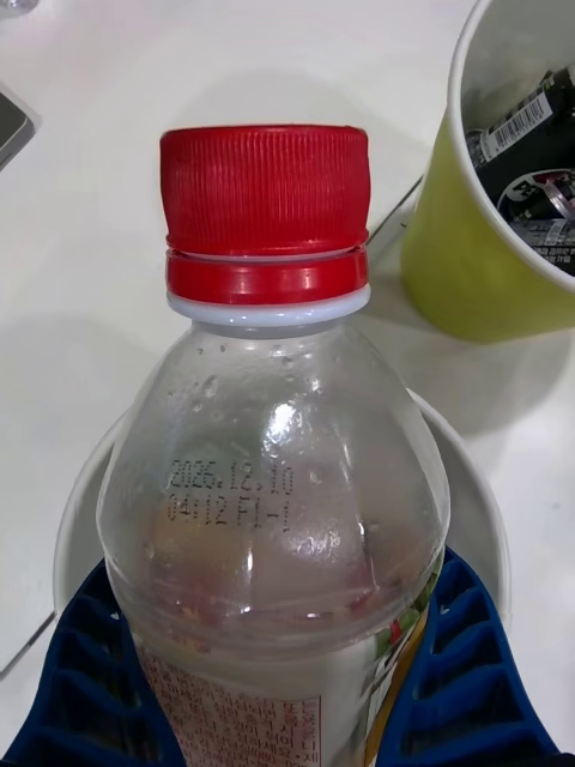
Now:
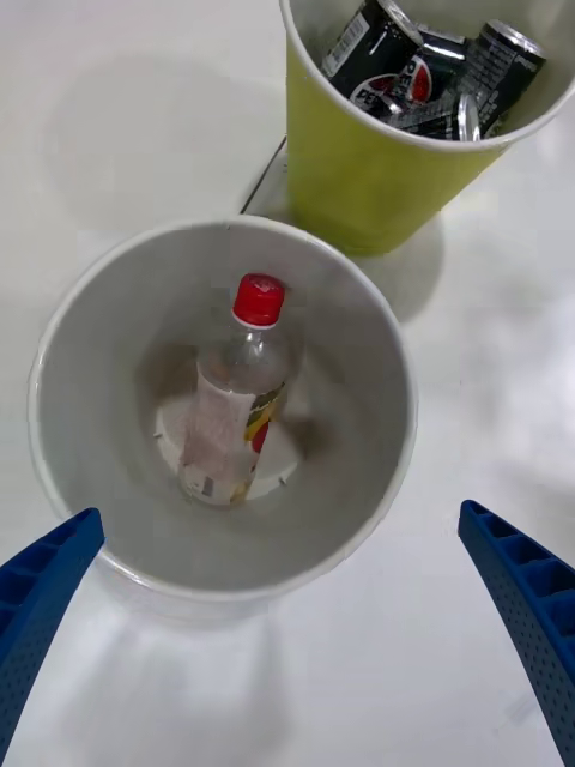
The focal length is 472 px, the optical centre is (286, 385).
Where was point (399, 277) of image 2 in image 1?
[499, 384]
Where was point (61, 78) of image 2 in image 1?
[179, 101]
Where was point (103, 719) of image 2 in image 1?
out of view
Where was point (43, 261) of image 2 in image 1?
[122, 295]
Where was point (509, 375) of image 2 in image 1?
out of view
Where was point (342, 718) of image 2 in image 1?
out of view
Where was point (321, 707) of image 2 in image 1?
out of view
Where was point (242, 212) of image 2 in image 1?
hidden
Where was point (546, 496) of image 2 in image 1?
out of view
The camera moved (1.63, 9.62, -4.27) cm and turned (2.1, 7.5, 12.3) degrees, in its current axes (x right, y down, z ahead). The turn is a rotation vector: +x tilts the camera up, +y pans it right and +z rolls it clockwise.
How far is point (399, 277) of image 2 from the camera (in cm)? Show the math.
Match in image 1: (499, 384)
Lens distortion: small
Corrected for the turn = (499, 384) rotated by (-2.1, -7.5, -12.3) degrees = (426, 364)
Parallax in y = 364 - 277 = 87 px
Pixels from centre = 364 - 385 = -21 px
Depth = (focal length · move down - pixels from centre · move ahead) / parallax = (472 · 9.62 - (-21) · (-4.27)) / 87 = (4540.64 - 89.67) / 87 = 4450.97 / 87 = 51.2 cm
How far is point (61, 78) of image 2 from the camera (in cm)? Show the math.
Match in image 1: (179, 101)
Lens distortion: small
Corrected for the turn = (179, 101) rotated by (-2.1, -7.5, -12.3) degrees = (56, 148)
Parallax in y = 148 - 78 = 70 px
Pixels from centre = 148 - 385 = -237 px
Depth = (focal length · move down - pixels from centre · move ahead) / parallax = (472 · 9.62 - (-237) · (-4.27)) / 70 = (4540.64 - 1011.99) / 70 = 3528.65 / 70 = 50.4 cm
